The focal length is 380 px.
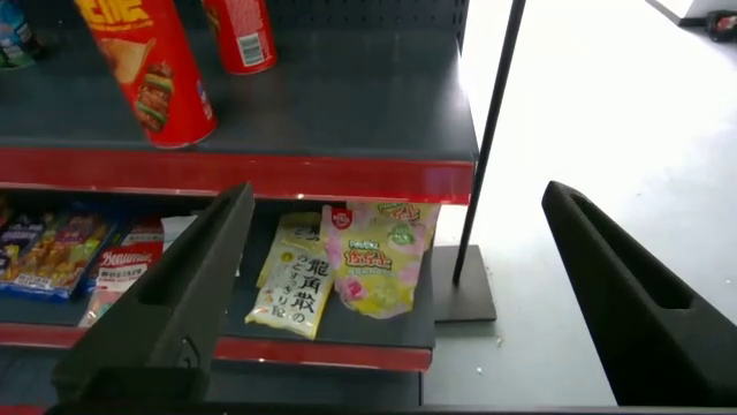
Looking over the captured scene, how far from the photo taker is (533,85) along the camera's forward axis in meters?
2.083

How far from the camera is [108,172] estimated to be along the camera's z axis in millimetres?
360

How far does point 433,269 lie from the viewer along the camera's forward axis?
1.297 metres

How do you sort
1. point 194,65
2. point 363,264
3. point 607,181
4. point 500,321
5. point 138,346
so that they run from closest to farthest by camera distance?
point 138,346 < point 194,65 < point 363,264 < point 500,321 < point 607,181

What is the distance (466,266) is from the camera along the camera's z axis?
129.5 centimetres

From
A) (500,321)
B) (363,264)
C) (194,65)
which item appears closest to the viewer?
(194,65)

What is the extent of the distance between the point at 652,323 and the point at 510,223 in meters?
1.495

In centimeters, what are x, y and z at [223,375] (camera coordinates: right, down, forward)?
(-36.5, 42.5, 96.8)

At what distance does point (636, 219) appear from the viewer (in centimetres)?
151.1

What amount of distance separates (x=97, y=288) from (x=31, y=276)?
0.139 m

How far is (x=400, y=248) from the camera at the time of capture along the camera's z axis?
57.5 cm

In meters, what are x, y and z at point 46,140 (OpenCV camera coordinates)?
(-0.309, -0.067, 0.363)

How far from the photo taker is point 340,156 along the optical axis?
0.337 meters

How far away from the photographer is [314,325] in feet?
2.138

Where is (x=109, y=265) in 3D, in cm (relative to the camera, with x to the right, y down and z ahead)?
(-49.3, 10.8, 72.3)

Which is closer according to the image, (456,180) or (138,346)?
(138,346)

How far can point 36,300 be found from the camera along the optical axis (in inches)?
28.00

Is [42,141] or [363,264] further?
[363,264]

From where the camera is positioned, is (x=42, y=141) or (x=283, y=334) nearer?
(x=42, y=141)

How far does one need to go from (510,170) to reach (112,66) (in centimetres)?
161.7

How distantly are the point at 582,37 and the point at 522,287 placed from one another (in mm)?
1946

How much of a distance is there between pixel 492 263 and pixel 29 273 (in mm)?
1279

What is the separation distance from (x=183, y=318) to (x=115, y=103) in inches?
17.20
